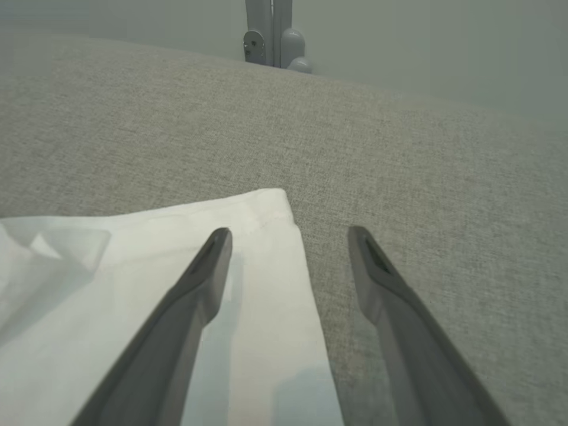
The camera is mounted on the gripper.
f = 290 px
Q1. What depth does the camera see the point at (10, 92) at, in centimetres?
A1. 17.2cm

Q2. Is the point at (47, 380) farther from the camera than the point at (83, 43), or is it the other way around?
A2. the point at (83, 43)

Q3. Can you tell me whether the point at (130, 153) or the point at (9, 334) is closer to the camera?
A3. the point at (9, 334)

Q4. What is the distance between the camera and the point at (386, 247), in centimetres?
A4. 12.2cm

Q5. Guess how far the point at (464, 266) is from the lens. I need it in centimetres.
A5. 11.9cm

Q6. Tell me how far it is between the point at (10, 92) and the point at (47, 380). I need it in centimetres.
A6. 18.1cm

